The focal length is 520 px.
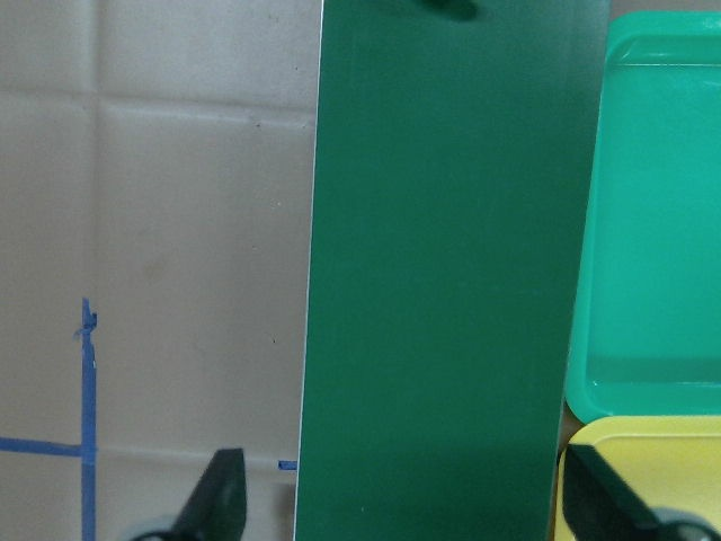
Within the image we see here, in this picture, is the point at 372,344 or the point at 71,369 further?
the point at 71,369

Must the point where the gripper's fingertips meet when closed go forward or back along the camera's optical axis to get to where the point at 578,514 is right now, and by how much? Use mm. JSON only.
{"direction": "back", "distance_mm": 24}

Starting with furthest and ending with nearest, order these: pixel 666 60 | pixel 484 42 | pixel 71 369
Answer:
pixel 71 369, pixel 666 60, pixel 484 42

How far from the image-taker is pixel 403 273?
28.5 cm

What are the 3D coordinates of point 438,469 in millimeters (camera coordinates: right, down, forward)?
(41, 117, 300)

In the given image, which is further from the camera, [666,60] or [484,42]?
[666,60]

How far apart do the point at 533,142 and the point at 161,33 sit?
0.808 feet

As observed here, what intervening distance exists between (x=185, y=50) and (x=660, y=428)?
0.398m

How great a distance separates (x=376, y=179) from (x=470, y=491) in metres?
0.187

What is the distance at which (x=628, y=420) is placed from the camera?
33.9cm

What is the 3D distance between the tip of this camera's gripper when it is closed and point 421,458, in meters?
0.150

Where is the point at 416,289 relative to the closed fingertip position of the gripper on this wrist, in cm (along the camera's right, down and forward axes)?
(1.6, -4.8, 12.7)

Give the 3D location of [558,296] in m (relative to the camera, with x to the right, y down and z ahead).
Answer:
(0.105, 0.017, 0.287)

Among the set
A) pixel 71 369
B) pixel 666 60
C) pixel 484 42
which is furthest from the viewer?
pixel 71 369

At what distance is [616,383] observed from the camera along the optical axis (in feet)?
1.197

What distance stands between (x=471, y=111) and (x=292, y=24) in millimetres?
143

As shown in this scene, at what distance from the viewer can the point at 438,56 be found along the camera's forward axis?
0.269 m

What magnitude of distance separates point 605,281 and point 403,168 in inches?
6.91

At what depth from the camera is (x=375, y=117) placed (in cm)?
27.3

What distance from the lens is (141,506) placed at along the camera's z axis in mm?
381

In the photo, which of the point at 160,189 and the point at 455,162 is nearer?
the point at 455,162

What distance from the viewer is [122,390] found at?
0.370 meters

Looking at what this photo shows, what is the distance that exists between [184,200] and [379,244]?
151mm

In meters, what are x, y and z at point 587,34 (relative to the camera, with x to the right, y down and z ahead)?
(0.113, -0.120, 0.267)

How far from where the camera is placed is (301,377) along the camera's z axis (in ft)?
1.204

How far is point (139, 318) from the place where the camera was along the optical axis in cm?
36.3

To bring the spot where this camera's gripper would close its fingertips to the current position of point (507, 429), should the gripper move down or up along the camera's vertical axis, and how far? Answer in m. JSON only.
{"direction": "down", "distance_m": 0.033}
